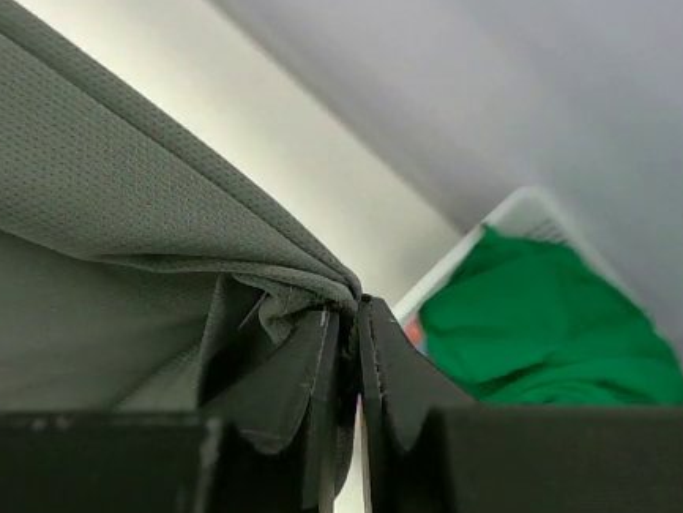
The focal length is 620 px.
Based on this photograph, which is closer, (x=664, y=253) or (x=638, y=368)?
(x=638, y=368)

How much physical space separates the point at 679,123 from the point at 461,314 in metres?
0.28

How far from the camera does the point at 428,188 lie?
791 mm

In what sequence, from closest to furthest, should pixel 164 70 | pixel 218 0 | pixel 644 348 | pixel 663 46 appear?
pixel 663 46 → pixel 644 348 → pixel 164 70 → pixel 218 0

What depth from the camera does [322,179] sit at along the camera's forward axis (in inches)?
28.38

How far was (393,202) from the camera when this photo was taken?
757 millimetres

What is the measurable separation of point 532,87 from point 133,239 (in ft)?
1.92

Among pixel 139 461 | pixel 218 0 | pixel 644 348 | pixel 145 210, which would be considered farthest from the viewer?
pixel 218 0

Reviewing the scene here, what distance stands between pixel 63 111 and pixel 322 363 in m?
0.08

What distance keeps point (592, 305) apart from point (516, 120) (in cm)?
21.5

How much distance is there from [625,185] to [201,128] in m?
0.46

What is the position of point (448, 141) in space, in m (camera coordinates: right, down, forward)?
(0.130, -0.140, 0.745)

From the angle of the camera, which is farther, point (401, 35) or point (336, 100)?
point (336, 100)

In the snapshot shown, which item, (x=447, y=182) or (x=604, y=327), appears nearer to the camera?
(x=604, y=327)

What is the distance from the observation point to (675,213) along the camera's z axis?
2.138 ft

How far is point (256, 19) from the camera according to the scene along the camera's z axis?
76.5 cm

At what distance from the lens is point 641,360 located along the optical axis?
593mm

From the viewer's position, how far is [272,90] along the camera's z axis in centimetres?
73.9

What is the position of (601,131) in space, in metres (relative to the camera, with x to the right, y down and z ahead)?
(0.271, -0.130, 0.636)

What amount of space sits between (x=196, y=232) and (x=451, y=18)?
573 millimetres

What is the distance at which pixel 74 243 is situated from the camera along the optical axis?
0.488 feet

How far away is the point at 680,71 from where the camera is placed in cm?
55.7

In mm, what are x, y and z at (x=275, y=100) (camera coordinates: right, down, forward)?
(-79, -187, 736)
